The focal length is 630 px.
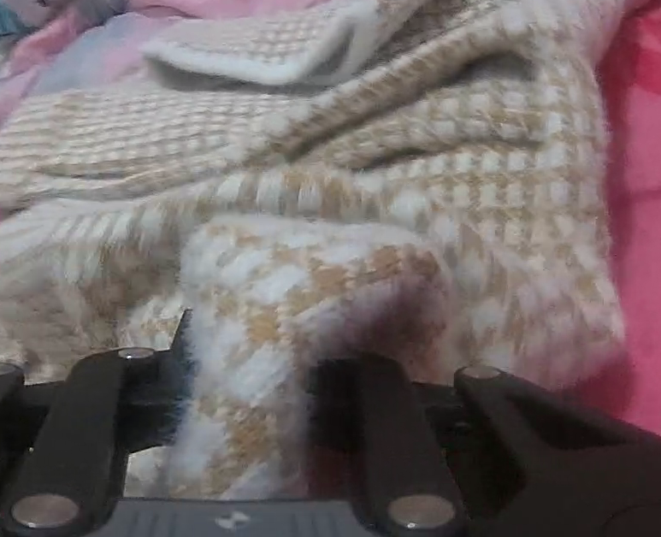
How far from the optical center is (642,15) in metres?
0.362

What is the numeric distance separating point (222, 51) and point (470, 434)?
0.384m

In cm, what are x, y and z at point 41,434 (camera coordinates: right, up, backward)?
(-3.4, -2.2, -7.1)

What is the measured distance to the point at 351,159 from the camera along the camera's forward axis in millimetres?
279

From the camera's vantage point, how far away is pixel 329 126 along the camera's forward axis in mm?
286

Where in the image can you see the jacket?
(351, 162)

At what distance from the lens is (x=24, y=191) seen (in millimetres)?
365

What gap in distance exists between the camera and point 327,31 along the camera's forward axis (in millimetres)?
366

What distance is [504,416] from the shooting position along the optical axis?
3.22 inches

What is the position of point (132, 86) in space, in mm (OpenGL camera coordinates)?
(-142, 130, -431)

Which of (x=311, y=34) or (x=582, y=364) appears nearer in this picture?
(x=582, y=364)

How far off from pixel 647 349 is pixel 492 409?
0.492 feet

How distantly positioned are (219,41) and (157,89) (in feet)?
0.184

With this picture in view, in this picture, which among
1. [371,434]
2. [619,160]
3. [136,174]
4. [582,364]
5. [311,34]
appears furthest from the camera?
[311,34]

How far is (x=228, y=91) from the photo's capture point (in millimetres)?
409

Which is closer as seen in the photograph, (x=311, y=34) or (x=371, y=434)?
(x=371, y=434)

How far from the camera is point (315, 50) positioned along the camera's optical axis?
37.2 centimetres

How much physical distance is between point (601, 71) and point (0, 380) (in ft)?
1.182
